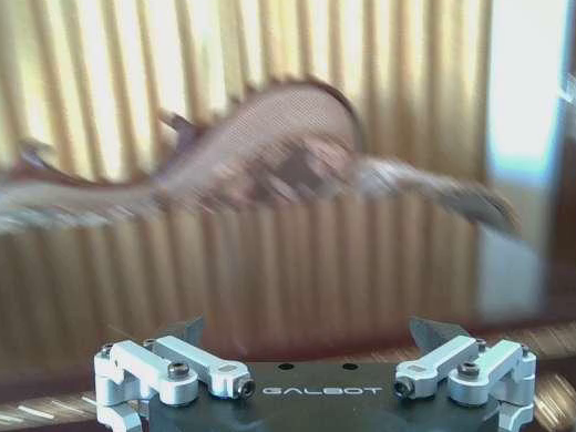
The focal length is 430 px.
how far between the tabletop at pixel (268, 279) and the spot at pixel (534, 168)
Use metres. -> It's about 1.829 metres.
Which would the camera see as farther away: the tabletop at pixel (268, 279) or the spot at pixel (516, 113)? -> The spot at pixel (516, 113), it's more distant.
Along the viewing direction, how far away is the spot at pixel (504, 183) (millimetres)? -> Depth: 2109 millimetres.
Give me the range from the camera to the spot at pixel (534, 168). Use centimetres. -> The depth is 187.9 centimetres.
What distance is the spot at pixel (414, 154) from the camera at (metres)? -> Close to 2.559 metres.
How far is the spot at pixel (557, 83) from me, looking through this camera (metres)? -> 1.705 metres.
